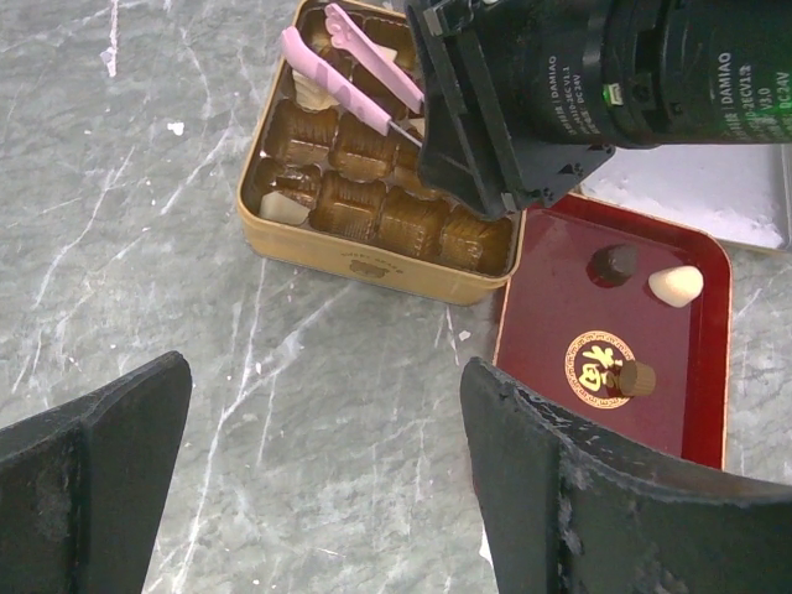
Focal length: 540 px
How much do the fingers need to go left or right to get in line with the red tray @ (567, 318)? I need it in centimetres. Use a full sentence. The lateral shift required before the jaws line up with the red tray @ (567, 318) is 16.7 centimetres to the right.
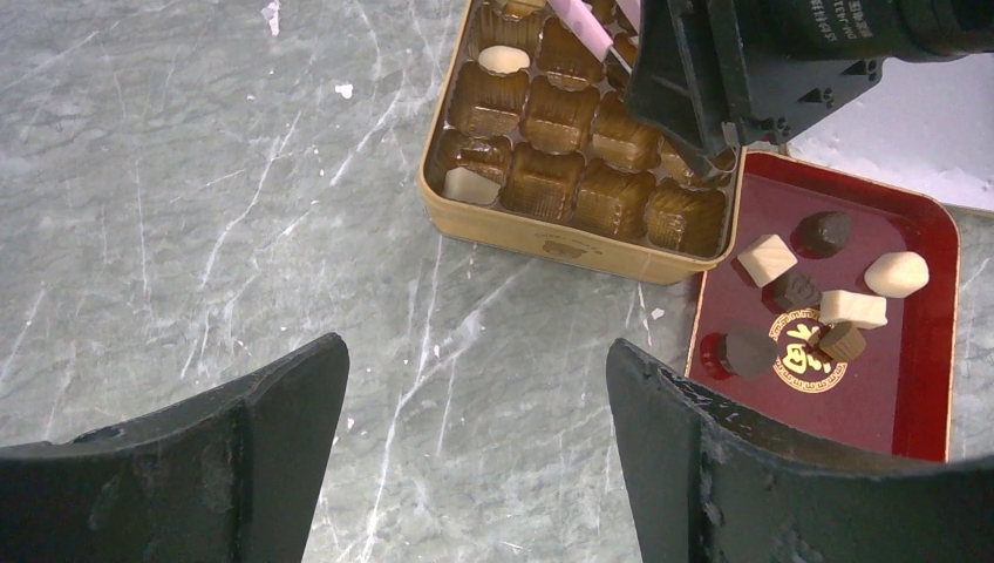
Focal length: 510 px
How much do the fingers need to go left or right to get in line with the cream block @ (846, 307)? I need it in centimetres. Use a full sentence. The lateral shift required before the jaws line up with the cream block @ (846, 307) is 23.1 centimetres to the right.
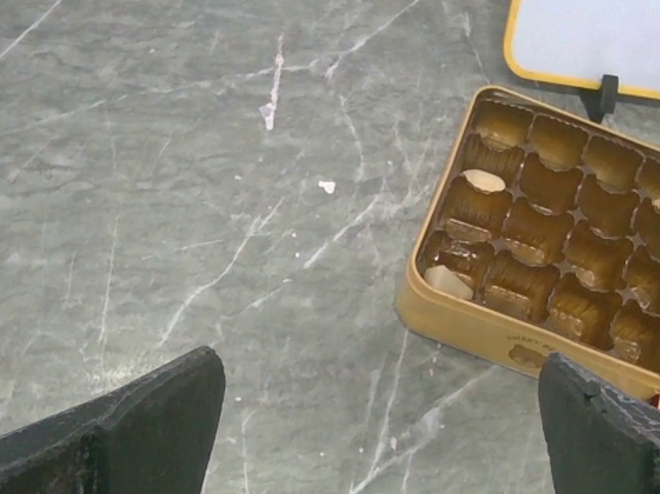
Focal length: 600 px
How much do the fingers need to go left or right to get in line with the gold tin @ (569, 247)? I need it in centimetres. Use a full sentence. The lateral shift required before the jaws line up with the gold tin @ (569, 247) is 11.7 centimetres to the right.
